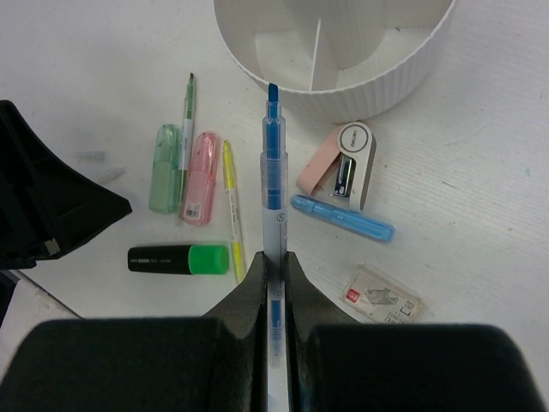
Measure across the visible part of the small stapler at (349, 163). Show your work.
Physical size ≈ 4.4 cm
Edge pixels: (316, 152), (370, 171)
Size in the image = √((370 − 316)² + (171 − 152)²) = 57 px
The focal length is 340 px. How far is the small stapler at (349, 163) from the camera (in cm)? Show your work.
Distance from the camera = focal length × physical size / size in the image = 340 × 4.4 / 57 = 26.2 cm
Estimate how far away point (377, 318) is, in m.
0.25
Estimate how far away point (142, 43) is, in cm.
34.2
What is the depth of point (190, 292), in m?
0.32
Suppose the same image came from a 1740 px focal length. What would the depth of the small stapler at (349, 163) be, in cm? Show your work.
Distance from the camera = focal length × physical size / size in the image = 1740 × 4.4 / 57 = 134.3 cm
